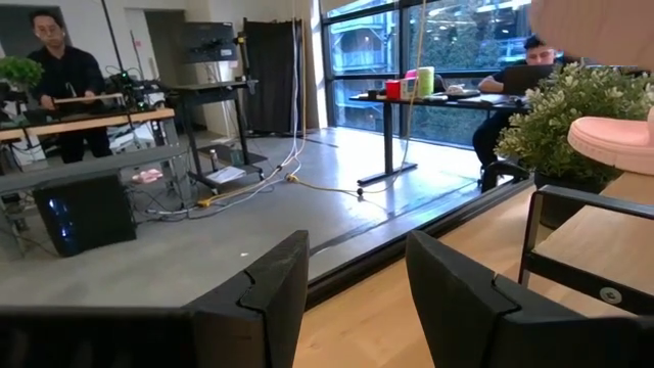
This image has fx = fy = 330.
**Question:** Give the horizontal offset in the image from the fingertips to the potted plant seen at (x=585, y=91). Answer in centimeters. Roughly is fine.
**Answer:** right by 30

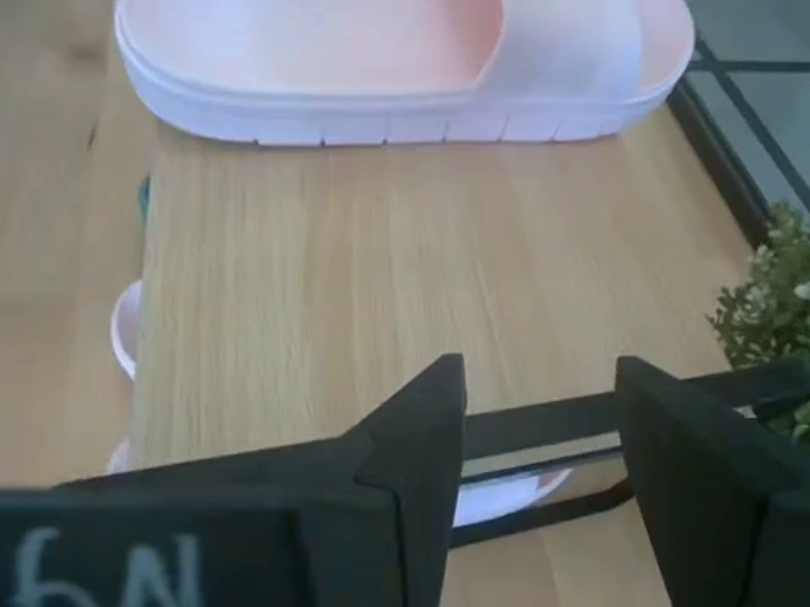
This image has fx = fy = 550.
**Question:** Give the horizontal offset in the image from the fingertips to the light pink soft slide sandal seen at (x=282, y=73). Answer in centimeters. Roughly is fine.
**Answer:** left by 9

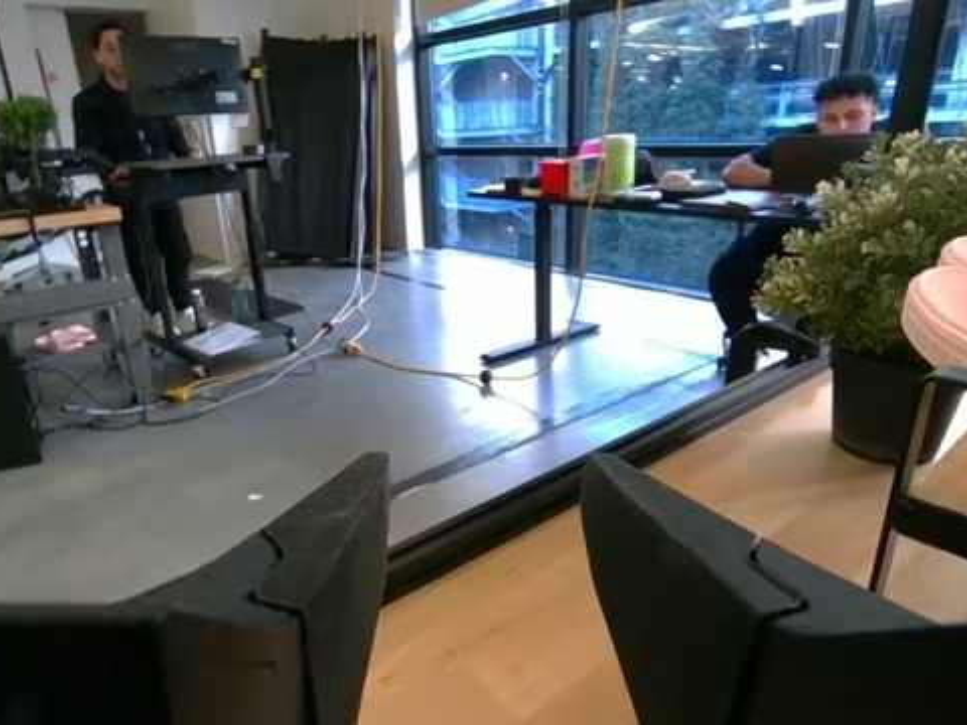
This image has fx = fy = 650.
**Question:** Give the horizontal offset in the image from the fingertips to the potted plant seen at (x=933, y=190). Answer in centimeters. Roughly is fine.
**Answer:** right by 30

